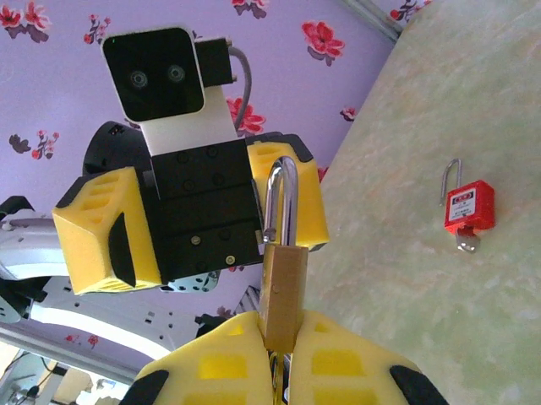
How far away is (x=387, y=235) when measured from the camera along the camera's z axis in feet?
1.42

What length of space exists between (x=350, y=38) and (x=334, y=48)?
0.05 meters

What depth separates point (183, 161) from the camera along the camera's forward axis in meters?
0.17

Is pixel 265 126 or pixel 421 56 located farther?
pixel 265 126

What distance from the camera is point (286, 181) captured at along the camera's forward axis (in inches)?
3.12

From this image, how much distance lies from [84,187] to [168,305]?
2.300 ft

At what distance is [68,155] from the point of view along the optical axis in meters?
0.70

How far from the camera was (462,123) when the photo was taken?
410 millimetres

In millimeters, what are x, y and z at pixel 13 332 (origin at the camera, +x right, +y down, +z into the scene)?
(-540, 269, 680)

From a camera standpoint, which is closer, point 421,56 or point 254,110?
point 421,56

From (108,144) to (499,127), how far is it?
39.1 centimetres

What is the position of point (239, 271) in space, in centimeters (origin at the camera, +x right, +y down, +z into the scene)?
(-8.1, 16.7, 80.8)

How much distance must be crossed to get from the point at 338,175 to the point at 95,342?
661 mm

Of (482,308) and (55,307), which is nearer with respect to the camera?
(482,308)

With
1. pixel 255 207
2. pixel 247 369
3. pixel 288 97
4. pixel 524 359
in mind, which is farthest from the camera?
pixel 288 97

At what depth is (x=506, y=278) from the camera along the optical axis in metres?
0.27

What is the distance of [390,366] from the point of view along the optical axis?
0.06 m

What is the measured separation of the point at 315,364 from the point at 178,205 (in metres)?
0.12

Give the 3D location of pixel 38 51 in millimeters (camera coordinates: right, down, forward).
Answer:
(-480, -312, 667)

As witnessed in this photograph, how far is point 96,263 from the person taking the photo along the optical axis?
0.11m

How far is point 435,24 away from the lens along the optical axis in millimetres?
618

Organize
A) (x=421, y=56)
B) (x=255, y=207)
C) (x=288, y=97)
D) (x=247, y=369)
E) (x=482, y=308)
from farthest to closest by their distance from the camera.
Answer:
(x=288, y=97), (x=421, y=56), (x=482, y=308), (x=255, y=207), (x=247, y=369)

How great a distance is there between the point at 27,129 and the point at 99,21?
272 millimetres
